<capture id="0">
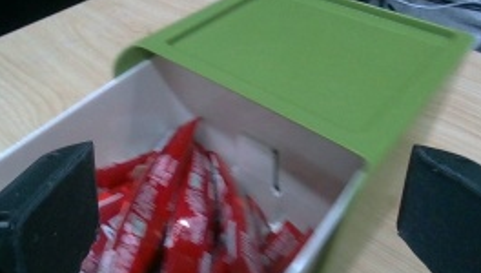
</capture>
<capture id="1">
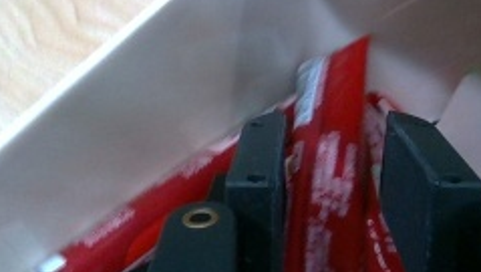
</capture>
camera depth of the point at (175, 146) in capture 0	22.8 cm
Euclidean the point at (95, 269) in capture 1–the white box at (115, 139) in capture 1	2.6 cm
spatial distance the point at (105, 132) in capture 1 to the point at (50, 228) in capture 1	2.2 cm
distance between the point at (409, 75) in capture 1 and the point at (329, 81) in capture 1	3.1 cm
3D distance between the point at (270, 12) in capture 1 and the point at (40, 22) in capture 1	19.2 cm
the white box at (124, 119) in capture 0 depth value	22.4 cm
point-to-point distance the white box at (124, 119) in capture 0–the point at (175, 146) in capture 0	3.3 cm
